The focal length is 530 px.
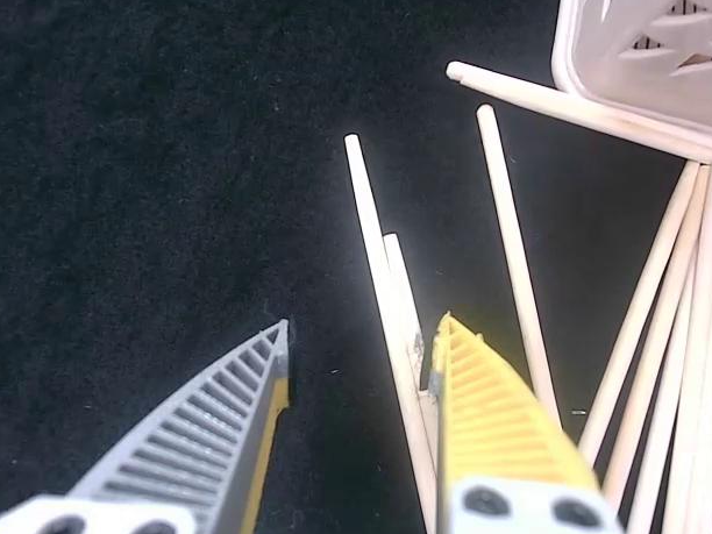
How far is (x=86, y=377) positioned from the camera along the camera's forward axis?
157 millimetres

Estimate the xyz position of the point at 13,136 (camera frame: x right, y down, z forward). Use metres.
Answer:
(-0.113, -0.043, 0.172)

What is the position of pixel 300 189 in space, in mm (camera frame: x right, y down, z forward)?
(-18, -26, 175)

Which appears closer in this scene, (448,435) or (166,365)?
(448,435)

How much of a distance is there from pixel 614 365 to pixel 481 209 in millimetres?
64

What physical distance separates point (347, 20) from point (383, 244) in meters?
0.085

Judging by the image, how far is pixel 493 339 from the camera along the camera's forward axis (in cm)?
16.7

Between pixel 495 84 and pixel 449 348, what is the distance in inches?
4.22

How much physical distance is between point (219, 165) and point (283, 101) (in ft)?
0.104

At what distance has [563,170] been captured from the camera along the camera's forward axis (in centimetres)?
18.2

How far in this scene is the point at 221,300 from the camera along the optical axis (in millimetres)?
164

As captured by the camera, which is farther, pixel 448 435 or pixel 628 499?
pixel 628 499

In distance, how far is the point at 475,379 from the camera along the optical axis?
11.3 centimetres

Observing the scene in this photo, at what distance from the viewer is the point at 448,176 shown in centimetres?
17.9

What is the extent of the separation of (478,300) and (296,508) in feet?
0.272

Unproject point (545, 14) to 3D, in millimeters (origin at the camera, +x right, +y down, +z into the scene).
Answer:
(70, -94, 197)

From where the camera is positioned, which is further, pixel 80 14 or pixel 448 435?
pixel 80 14

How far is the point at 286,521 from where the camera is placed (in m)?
0.151

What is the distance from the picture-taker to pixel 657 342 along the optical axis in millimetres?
171

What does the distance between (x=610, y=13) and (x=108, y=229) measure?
0.550 feet

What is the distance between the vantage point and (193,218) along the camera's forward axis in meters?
0.170
